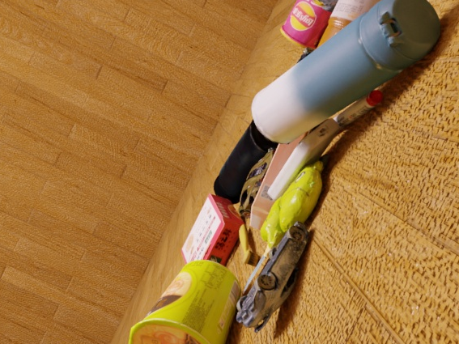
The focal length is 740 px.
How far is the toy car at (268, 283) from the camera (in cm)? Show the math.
Opposite edges: (304, 224), (246, 327)
Actual span across the view ≈ 11.4 cm
Span in the image = √((304 - 246)² + (327 - 224)²) = 118 px
Distance = focal length × actual span / span in the image = 740 × 11.4 / 118 = 71.5 cm
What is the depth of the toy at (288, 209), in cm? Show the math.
Opposite edges: (324, 163), (260, 237)
Actual span across the view ≈ 10.3 cm
Span in the image = √((324 - 260)² + (237 - 163)²) = 98 px
Distance = focal length × actual span / span in the image = 740 × 10.3 / 98 = 77.8 cm
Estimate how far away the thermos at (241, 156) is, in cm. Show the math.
Opposite edges: (262, 134), (219, 196)
Actual span across the view ≈ 11.9 cm
Span in the image = √((262 - 219)² + (196 - 134)²) = 75 px
Distance = focal length × actual span / span in the image = 740 × 11.9 / 75 = 117.4 cm
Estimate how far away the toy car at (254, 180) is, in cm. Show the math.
Opposite edges: (271, 149), (243, 221)
Actual span across the view ≈ 10.9 cm
Span in the image = √((271 - 243)² + (221 - 149)²) = 77 px
Distance = focal length × actual span / span in the image = 740 × 10.9 / 77 = 104.8 cm
